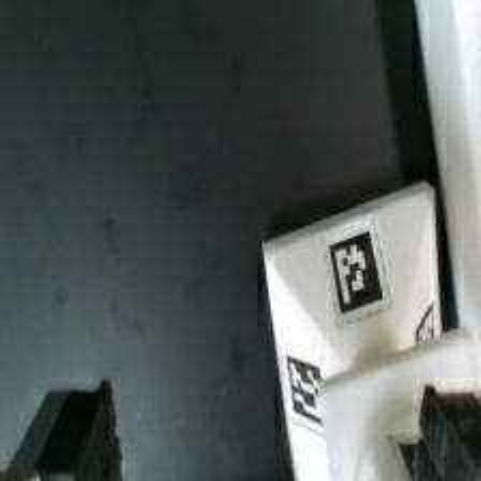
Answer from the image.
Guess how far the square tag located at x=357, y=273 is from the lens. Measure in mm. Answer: 168
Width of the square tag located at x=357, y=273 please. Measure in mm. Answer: 25
